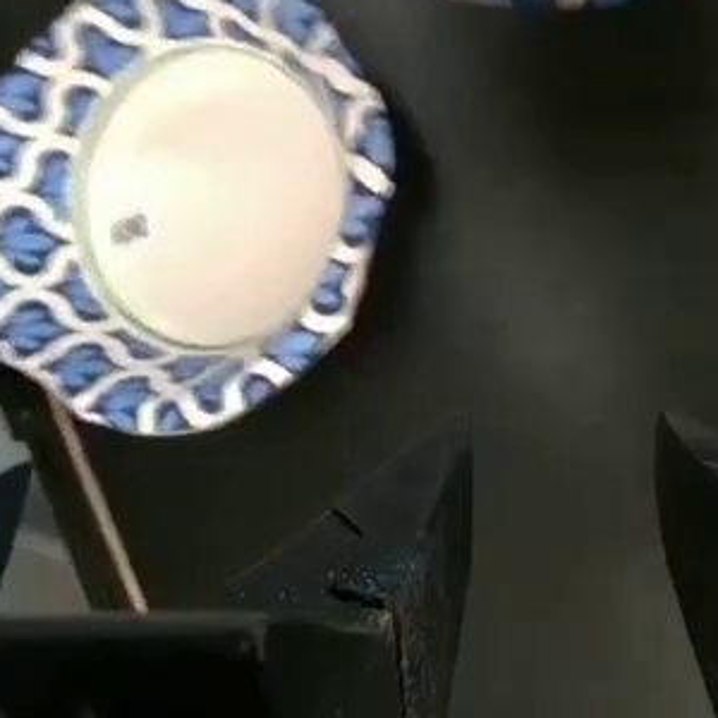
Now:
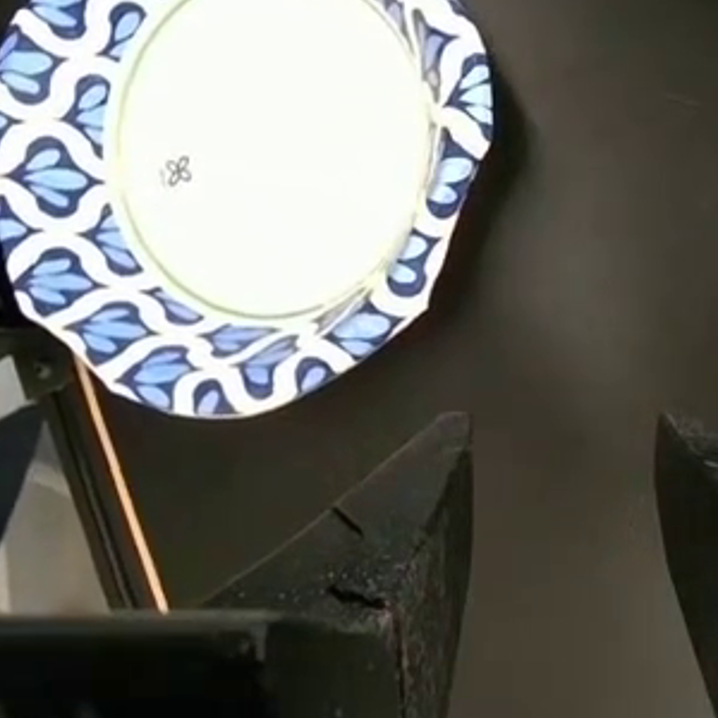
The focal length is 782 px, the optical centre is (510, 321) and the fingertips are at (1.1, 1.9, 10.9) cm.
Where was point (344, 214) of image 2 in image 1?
[276, 252]
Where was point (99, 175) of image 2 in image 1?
[64, 236]
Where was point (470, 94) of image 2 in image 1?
[370, 142]
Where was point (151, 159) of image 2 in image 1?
[111, 218]
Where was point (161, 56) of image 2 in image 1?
[113, 130]
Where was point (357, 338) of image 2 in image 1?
[291, 354]
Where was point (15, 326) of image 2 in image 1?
out of view
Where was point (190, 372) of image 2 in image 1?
[150, 396]
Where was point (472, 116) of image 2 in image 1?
[373, 160]
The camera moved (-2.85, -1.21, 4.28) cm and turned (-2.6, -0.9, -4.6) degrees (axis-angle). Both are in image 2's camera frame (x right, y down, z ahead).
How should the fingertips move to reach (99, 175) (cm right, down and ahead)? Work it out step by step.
In image 1: (64, 236)
Lens distortion: small, but there's too little parallax to triangulate reliably
Estimated depth ≈ 29.4 cm
Right of the camera = (x − centre x) × depth ÷ focal length = (99 − 510) × 29.4 ÷ 782 = -15.5 cm
Down from the camera = (y − centre y) × depth ÷ focal length = (175 − 321) × 29.4 ÷ 782 = -5.5 cm
From the fingertips = (right, down, depth) − fingertips = (-15.5, -5.5, 29.4) − (1.1, 1.9, 10.9) = (-16.6, -7.4, 18.5) cm
Would closing now pinch that exact spot? no
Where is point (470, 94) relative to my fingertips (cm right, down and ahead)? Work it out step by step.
In image 1: (370, 142)
Lens distortion: small
Corrected for the turn = (370, 142) rotated by (2.6, 0.9, 4.6) degrees = (397, 94)
Parallax in x = 397 − 470 = -73 px
Pixels from centre = 397 − 510 = -113 px
Depth = (focal length × move right − pixels from centre × move ahead) ÷ parallax = (782 × (-2.85) − (-113) × 4.28) ÷ (-73) = (-2228.7 − (-483.64)) ÷ (-73) = -1745.06 ÷ (-73) = 23.9 cm
Right of the camera = (x − centre x) × depth ÷ focal length = (470 − 510) × 23.9 ÷ 782 = -1.2 cm
Down from the camera = (y − centre y) × depth ÷ focal length = (94 − 321) × 23.9 ÷ 782 = -6.9 cm
From the fingertips = (right, down, depth) − fingertips = (-1.2, -6.9, 23.9) − (1.1, 1.9, 10.9) = (-2.3, -8.8, 13.0) cm
Would closing now pinch that exact spot? no
